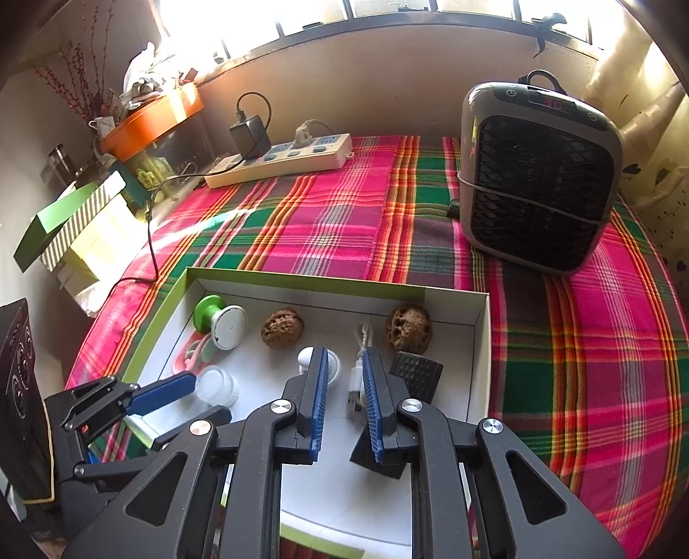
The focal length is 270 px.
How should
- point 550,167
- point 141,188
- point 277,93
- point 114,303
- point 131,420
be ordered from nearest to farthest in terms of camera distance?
1. point 550,167
2. point 131,420
3. point 114,303
4. point 277,93
5. point 141,188

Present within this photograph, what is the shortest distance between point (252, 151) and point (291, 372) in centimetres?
35.2

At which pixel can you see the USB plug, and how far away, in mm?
[353,382], 145 mm

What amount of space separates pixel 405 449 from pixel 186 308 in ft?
0.73

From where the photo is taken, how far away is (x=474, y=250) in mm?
198

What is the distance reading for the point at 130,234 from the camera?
39.9cm

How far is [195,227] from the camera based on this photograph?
1.095 ft

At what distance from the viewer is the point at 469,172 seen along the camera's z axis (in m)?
0.15

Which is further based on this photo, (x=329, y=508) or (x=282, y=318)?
(x=282, y=318)

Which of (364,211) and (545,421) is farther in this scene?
(364,211)

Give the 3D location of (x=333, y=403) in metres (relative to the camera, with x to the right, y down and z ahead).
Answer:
(-0.005, 0.069, 0.151)

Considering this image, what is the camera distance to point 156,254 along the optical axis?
32.1cm

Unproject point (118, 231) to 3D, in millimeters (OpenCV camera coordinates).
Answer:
(-437, -113, 372)

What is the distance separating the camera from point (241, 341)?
0.19 metres

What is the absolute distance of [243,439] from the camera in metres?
0.06

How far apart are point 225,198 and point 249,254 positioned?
17.6 cm

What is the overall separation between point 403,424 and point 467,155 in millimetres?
163

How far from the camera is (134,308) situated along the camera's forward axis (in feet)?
0.85
